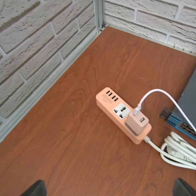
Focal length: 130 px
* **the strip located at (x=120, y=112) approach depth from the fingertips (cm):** 22.9
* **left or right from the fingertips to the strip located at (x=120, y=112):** right
